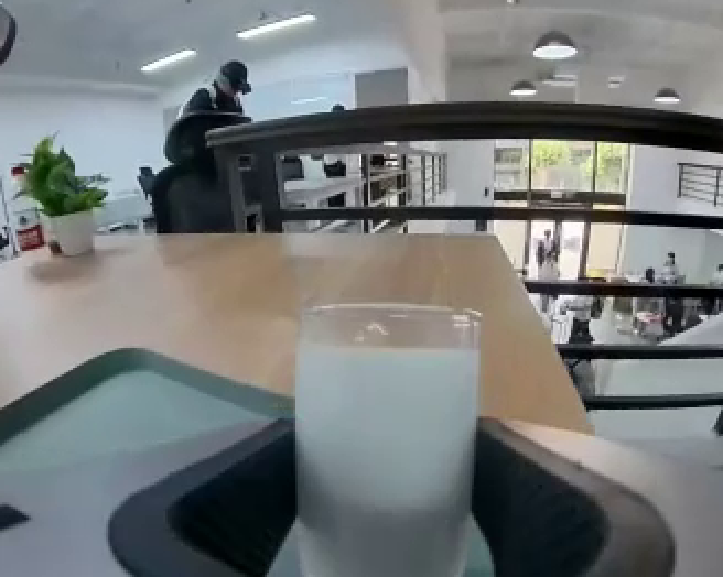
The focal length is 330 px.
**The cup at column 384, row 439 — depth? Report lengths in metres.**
0.094

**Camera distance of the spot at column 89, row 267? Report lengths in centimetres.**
57.4

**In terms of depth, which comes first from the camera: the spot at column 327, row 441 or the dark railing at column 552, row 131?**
spot at column 327, row 441

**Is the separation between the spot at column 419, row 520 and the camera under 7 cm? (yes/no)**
no

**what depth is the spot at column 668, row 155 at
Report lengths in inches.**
223.9

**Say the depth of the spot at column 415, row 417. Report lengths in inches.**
3.7

